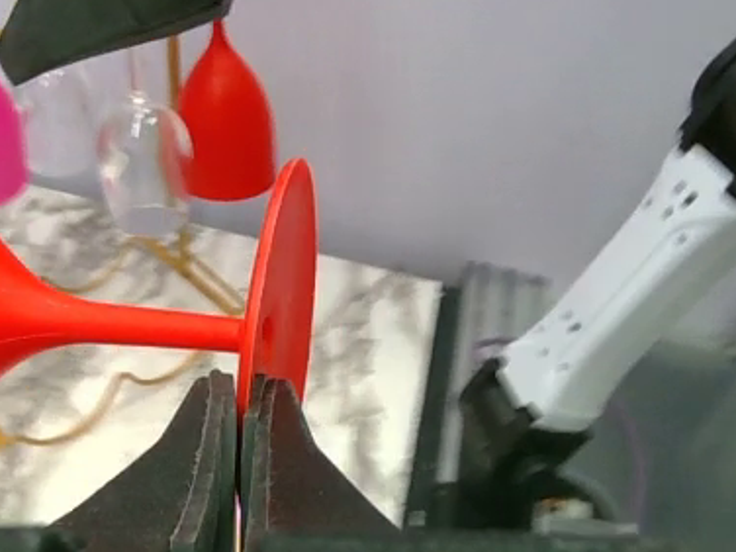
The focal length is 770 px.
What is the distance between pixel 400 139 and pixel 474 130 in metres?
0.074

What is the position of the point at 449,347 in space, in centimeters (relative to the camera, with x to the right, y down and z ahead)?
(8.0, 7.3, 78.7)

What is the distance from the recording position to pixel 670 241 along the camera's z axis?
45.9 cm

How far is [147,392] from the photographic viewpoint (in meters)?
0.673

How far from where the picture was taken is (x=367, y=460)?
663mm

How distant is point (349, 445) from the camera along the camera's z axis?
673 mm

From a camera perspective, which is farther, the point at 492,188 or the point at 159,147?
the point at 492,188

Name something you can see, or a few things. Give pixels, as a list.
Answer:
- gold wire rack (163, 253)

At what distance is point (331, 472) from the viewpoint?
95mm

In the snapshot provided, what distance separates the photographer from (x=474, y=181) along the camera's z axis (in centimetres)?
80.7

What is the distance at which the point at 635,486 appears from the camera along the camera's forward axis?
693 millimetres

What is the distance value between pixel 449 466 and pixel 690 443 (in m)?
0.238

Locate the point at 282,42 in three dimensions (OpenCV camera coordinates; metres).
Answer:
(-0.083, -0.224, 0.739)

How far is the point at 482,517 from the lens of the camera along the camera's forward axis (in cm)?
61.4

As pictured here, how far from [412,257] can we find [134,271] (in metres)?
0.309

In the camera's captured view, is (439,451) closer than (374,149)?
Yes

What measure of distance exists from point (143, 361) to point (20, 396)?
0.114m
